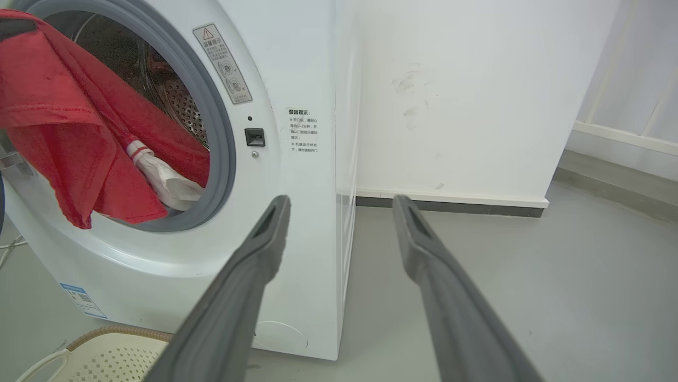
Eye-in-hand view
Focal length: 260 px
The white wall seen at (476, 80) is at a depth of 29.9 inches.
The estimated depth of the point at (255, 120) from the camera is 11.9 inches.
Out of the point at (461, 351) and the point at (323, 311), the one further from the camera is the point at (323, 311).
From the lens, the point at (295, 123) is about 10.9 inches away.
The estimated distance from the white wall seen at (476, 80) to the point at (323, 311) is 29.7 inches.
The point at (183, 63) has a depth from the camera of 11.0 inches.
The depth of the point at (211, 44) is 10.6 inches.
